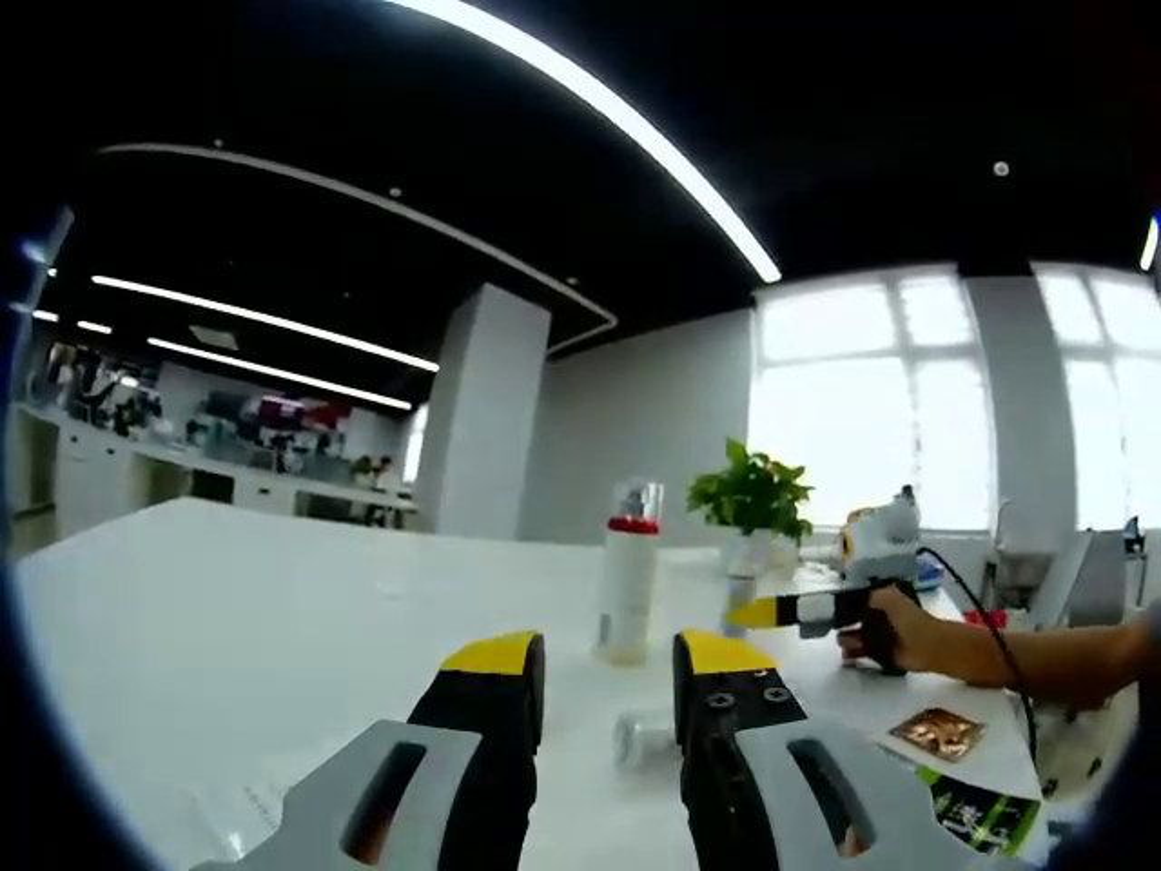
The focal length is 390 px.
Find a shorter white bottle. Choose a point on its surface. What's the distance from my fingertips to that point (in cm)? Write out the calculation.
Where the fingertips would meet: at (590, 605), depth ≈ 12.4 cm
Shorter white bottle: at (630, 534), depth ≈ 32.1 cm
Forward = object depth - fingertip depth = 32.1 - 12.4 = 19.7 cm
Right of the fingertips ≈ 3.0 cm
Down from the fingertips ≈ 1.5 cm
Distance = sqrt(forward^2 + right^2 + down^2) = sqrt(19.7^2 + 3.0^2 + 1.5^2) = 20.0 cm
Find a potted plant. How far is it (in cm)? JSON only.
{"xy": [755, 494], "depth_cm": 95.9}
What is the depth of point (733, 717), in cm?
6.5
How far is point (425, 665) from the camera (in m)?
0.23
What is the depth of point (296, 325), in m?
2.91
